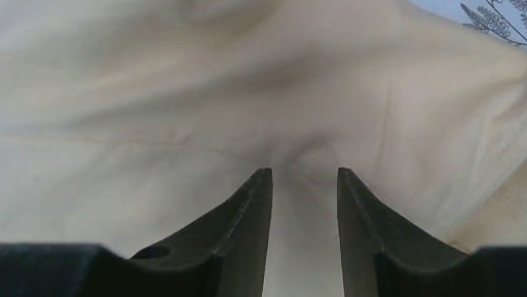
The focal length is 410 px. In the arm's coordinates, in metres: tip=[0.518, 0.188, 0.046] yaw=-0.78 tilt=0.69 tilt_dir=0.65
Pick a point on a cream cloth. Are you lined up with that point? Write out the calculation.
Cream cloth: at (164, 57)
Going straight down, the gripper lands at: (299, 165)
Gap right in the image ≈ -0.051 m
Gap up in the image ≈ 0.044 m
Image right, in the arm's axes = (cos(yaw), sin(yaw)) = (cos(-0.78), sin(-0.78)) = (0.711, -0.703)
Image up, in the arm's axes = (-sin(yaw), cos(yaw)) = (0.703, 0.711)
Move = gap right × image right + gap up × image up = -0.051 × (0.711, -0.703) + 0.044 × (0.703, 0.711) = (-0.005, 0.067) m
New position = tip + move = (0.518, 0.188) + (-0.005, 0.067) = (0.513, 0.255) m
Distance to move = √((-0.005)² + 0.067²) = 0.067 m
Lined up (within 0.02 m)? 0.067 ≥ 0.02, so no
